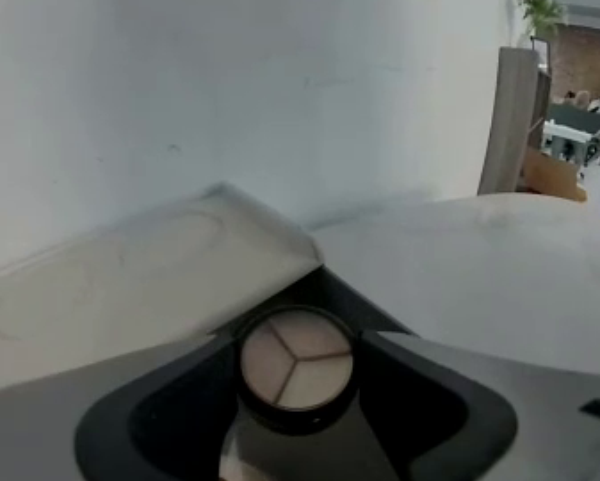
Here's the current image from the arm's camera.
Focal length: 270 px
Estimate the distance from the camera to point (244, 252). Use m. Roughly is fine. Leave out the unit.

0.18

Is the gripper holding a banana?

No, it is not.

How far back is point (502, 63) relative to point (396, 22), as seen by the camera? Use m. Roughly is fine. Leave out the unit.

0.33

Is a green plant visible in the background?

Yes, it is.

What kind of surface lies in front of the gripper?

A smooth white surface against a wall

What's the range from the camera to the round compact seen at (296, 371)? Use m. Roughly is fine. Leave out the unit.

0.10

